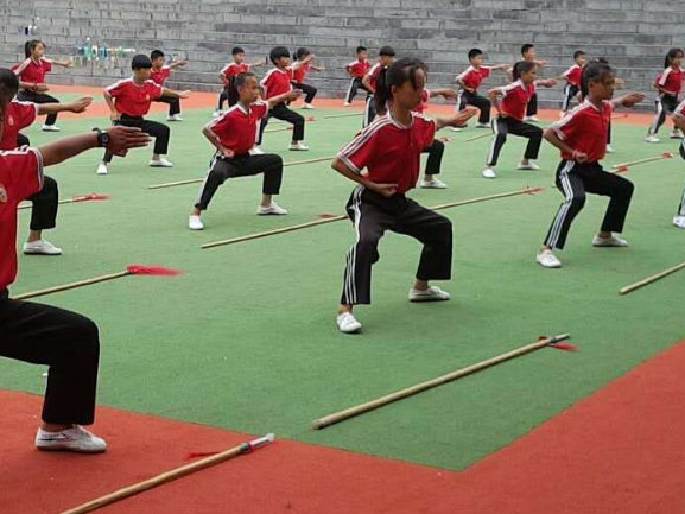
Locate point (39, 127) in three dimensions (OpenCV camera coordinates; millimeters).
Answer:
(-4573, -1970, 18271)

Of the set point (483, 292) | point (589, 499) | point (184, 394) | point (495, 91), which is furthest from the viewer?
point (495, 91)

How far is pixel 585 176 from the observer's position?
8829mm

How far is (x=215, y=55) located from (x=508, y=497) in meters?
24.3

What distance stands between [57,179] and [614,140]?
8.38 meters

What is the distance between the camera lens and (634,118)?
21.4 metres

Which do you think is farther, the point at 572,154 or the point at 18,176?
the point at 572,154

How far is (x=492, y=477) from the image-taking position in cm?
449

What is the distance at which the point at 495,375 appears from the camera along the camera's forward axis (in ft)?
19.0

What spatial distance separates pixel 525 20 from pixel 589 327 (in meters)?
19.0

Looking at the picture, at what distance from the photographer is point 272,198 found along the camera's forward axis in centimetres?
1072

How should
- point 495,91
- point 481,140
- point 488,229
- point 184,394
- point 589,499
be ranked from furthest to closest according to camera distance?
1. point 481,140
2. point 495,91
3. point 488,229
4. point 184,394
5. point 589,499

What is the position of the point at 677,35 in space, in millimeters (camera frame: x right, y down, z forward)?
(6673, -4416, 23247)

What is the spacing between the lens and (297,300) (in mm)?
7366

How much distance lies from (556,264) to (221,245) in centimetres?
256

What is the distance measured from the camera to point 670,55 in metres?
15.5

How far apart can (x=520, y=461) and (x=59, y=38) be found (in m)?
27.1

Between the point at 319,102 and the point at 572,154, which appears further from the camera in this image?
the point at 319,102

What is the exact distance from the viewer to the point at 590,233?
32.2 feet

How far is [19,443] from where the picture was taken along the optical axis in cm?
493

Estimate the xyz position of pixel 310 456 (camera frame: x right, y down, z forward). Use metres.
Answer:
(-0.12, 0.77, 4.71)

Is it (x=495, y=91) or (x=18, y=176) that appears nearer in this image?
(x=18, y=176)

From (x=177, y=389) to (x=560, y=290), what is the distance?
3.04m
